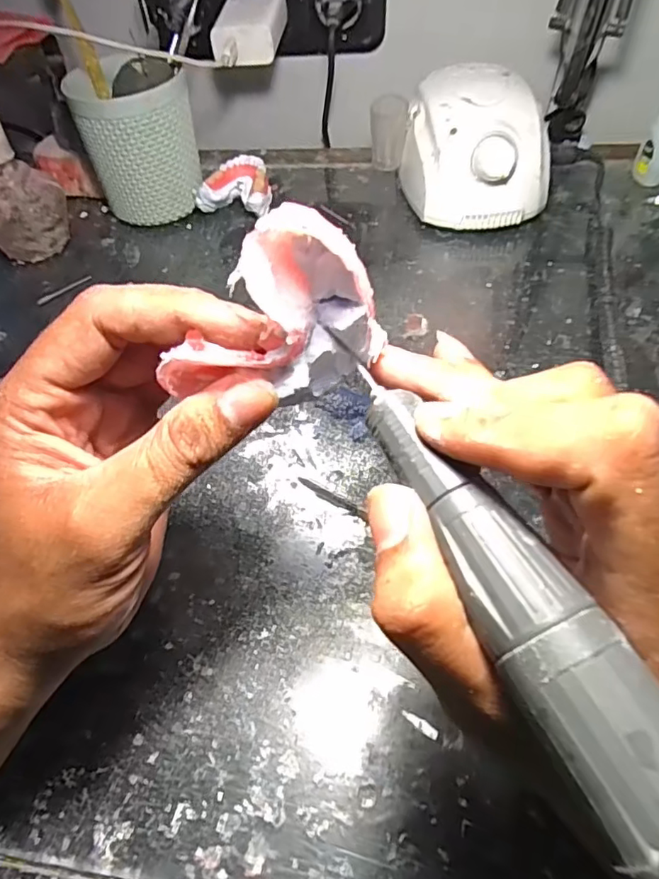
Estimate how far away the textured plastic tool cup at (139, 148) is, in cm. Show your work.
Edges: (177, 72), (176, 221)
True span ≈ 12.7 cm
Span in pixels = sqrt((177 - 176)^2 + (221 - 72)^2) = 149 px
Focal length ≈ 570 px
Depth = focal length * true span / span in pixels = 570 * 12.7 / 149 = 48.6 cm
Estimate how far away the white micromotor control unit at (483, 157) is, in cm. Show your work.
Edges: (474, 62), (474, 230)
True span ≈ 13.9 cm
Span in pixels = 230 - 62 = 168 px
Depth = focal length * true span / span in pixels = 570 * 13.9 / 168 = 47.2 cm
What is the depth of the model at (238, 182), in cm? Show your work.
Edges: (195, 193), (272, 193)
True span ≈ 6.8 cm
Span in pixels = 272 - 195 = 77 px
Depth = focal length * true span / span in pixels = 570 * 6.8 / 77 = 50.3 cm
